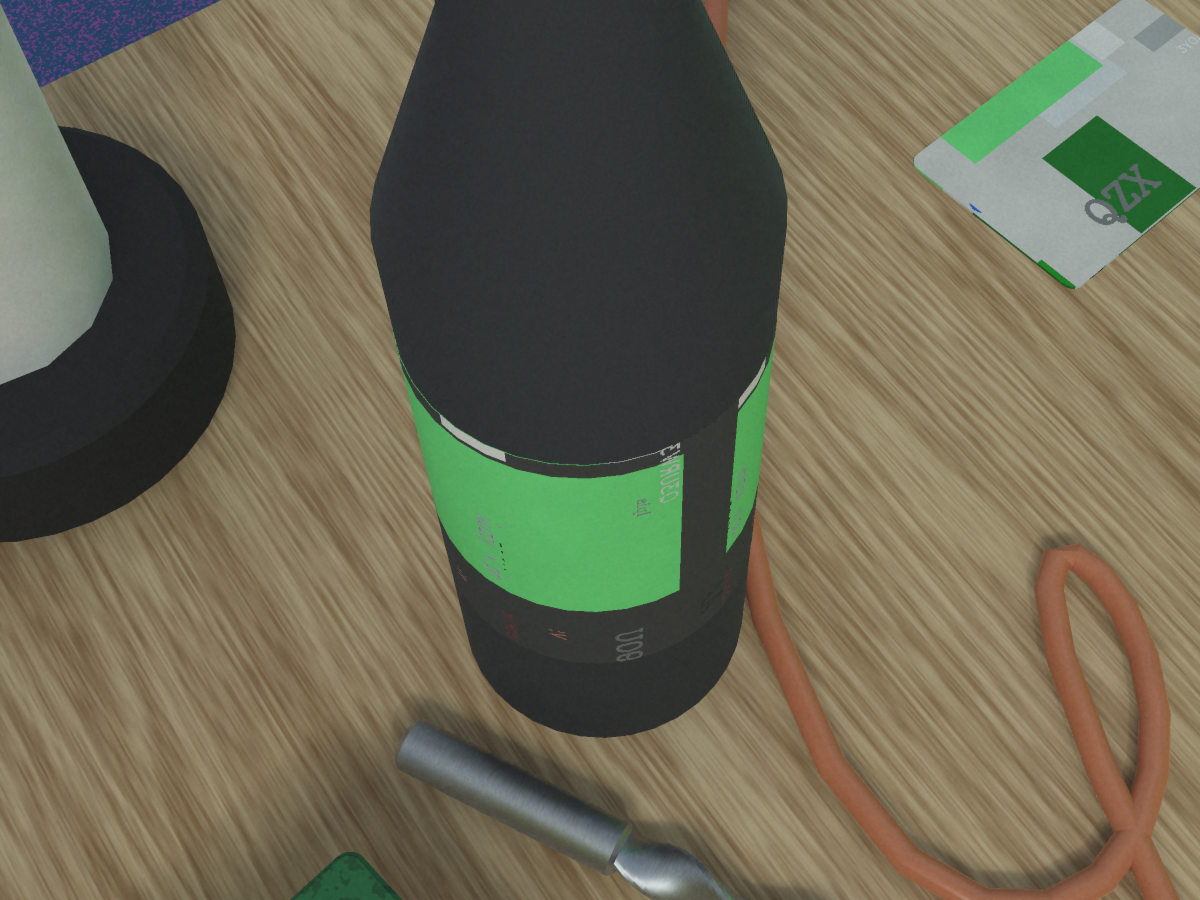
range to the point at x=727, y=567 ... 298 millimetres
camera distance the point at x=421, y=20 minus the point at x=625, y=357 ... 224 millimetres
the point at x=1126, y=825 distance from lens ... 323 millimetres
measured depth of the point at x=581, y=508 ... 253 millimetres
